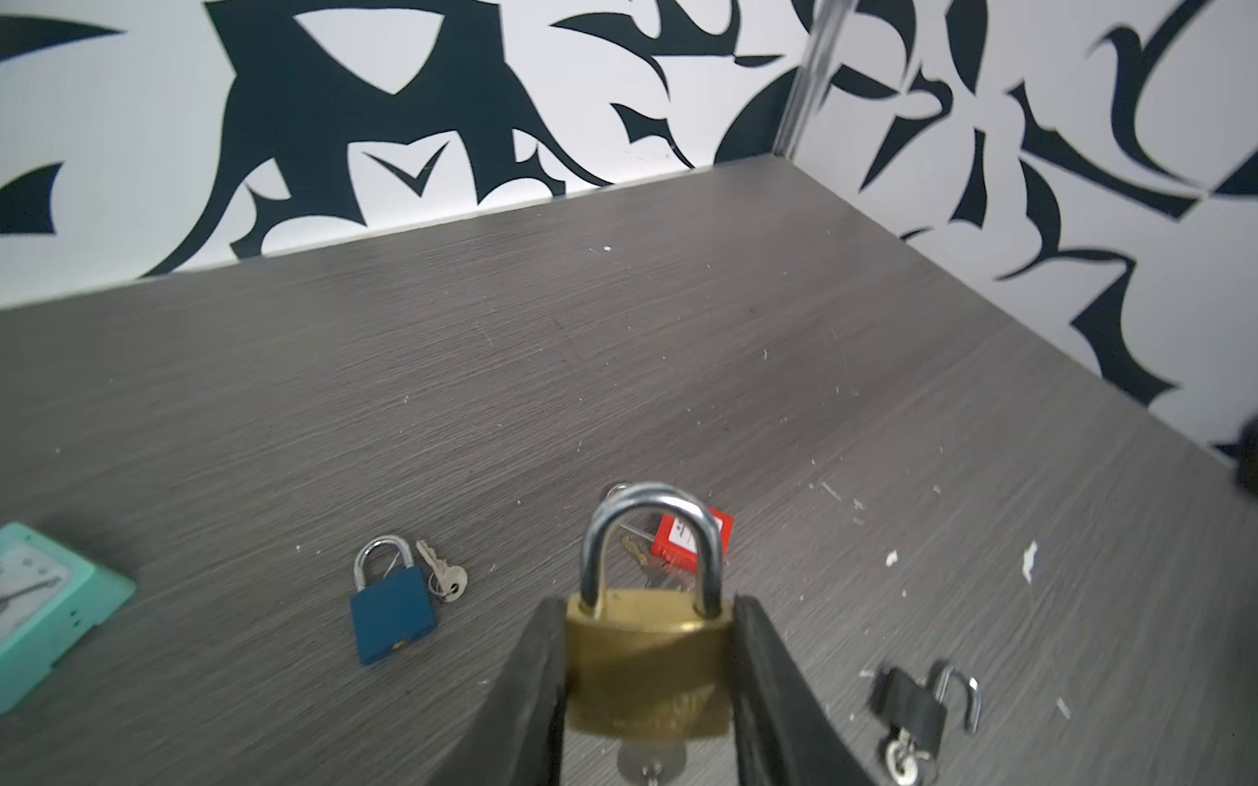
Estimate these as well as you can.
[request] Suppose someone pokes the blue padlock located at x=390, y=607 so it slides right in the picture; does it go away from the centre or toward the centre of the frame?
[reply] toward the centre
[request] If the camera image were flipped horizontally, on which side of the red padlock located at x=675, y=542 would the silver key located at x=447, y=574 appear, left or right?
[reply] right
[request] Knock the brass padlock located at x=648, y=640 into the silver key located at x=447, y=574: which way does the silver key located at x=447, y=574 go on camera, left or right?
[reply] left
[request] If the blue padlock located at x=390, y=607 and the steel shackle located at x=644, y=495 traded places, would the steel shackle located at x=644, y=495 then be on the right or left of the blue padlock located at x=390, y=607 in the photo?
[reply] left
